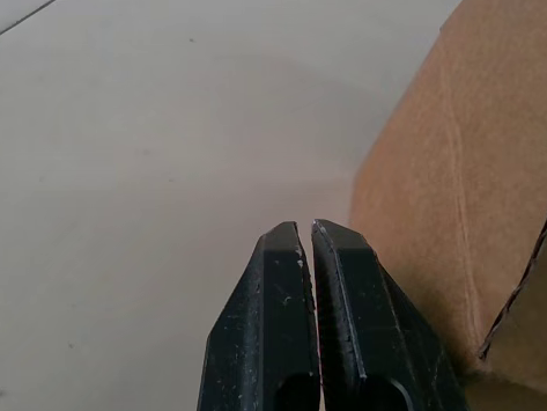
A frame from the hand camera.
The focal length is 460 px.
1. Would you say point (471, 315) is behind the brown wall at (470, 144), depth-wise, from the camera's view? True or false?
false
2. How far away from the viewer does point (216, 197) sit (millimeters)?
approx. 145mm
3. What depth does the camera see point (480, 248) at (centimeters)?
approx. 7cm
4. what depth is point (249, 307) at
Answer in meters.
approx. 0.07m
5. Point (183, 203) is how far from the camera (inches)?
approx. 6in
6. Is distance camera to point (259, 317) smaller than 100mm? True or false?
true
